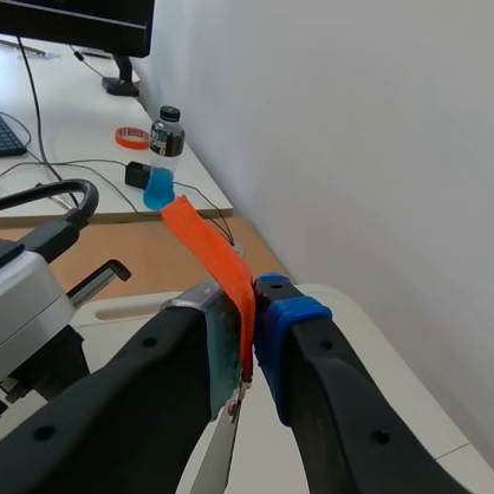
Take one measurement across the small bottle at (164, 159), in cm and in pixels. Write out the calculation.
Actual span ~ 22.1 cm
Opposite edges: (159, 209), (170, 107)
Span in the image = sqrt((170 - 159)**2 + (209 - 107)**2) = 103 px
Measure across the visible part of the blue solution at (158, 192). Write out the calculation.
Actual span ~ 8.9 cm
Opposite edges: (158, 168), (158, 209)
Span in the image = 209 - 168 = 41 px
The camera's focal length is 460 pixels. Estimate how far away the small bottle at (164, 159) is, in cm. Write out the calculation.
Distance from the camera = focal length * actual span / span in the image = 460 * 22.1 / 103 = 98.7 cm
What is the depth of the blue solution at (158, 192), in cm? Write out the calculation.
Distance from the camera = focal length * actual span / span in the image = 460 * 8.9 / 41 = 99.9 cm
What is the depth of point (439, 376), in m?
0.697
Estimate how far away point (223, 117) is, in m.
1.147
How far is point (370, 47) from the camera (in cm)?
72.2
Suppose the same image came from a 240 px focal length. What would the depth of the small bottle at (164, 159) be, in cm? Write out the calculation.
Distance from the camera = focal length * actual span / span in the image = 240 * 22.1 / 103 = 51.5 cm
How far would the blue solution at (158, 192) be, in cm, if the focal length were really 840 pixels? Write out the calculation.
Distance from the camera = focal length * actual span / span in the image = 840 * 8.9 / 41 = 182.3 cm
